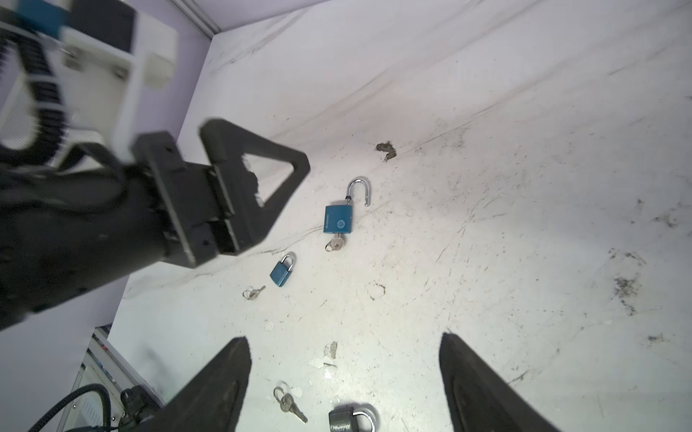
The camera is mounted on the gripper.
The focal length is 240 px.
Which sideways direction is away from the key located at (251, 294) for the gripper, left or right? -> right
Is the gripper positioned right of where the small blue padlock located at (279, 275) is? (Y/N) -> Y
